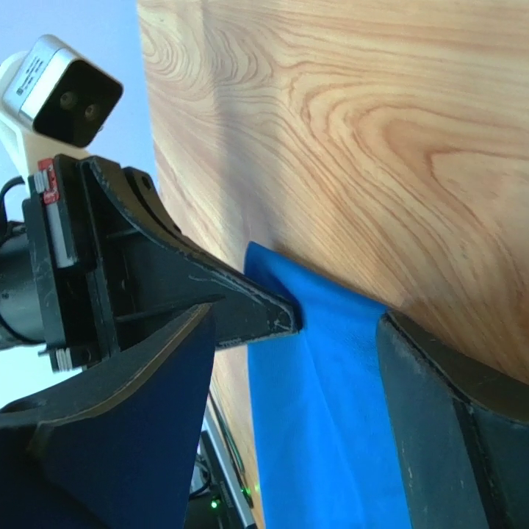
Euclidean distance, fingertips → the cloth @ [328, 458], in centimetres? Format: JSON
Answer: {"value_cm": 9.7}
